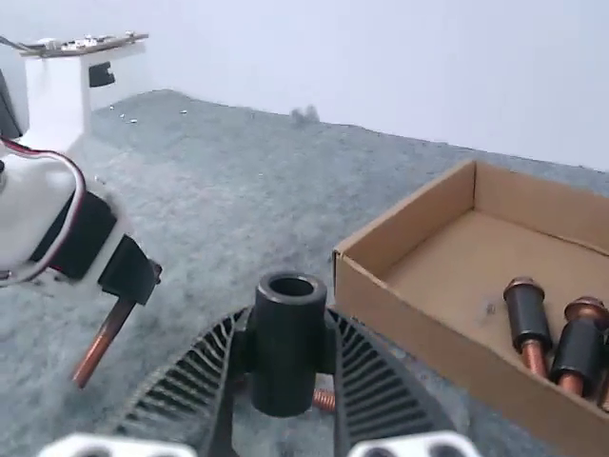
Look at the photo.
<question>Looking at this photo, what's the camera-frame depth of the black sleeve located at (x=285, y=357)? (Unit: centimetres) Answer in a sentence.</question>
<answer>Along the camera's viewing axis, the black sleeve located at (x=285, y=357) is 10.8cm out.</answer>
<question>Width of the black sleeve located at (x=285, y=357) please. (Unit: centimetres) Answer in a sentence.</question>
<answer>The span of the black sleeve located at (x=285, y=357) from edge to edge is 1.9cm.</answer>
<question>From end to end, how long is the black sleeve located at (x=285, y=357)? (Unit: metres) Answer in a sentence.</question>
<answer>The overall length of the black sleeve located at (x=285, y=357) works out to 0.038m.</answer>
